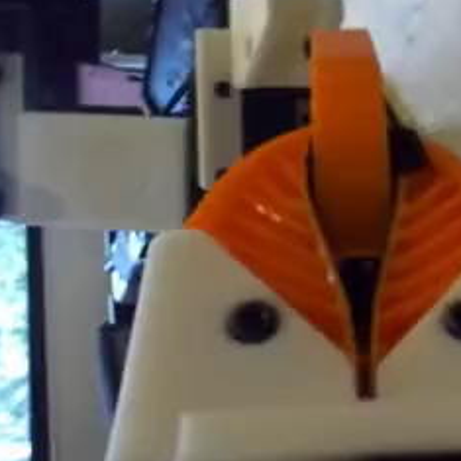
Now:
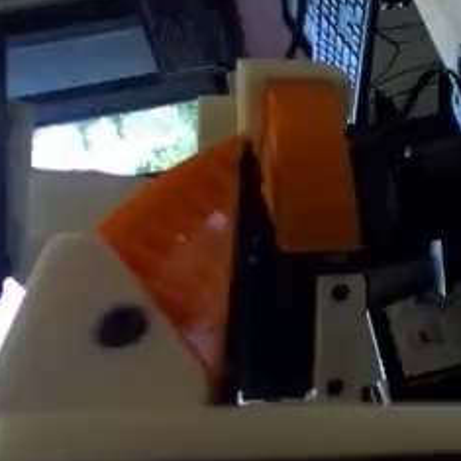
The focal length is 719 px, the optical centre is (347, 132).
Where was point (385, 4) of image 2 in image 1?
hidden
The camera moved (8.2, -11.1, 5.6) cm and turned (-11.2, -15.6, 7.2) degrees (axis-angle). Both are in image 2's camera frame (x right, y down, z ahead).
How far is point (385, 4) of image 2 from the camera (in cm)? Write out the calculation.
Same point in image 1: hidden, so can't triangulate
Estimated depth ~ 90.5 cm
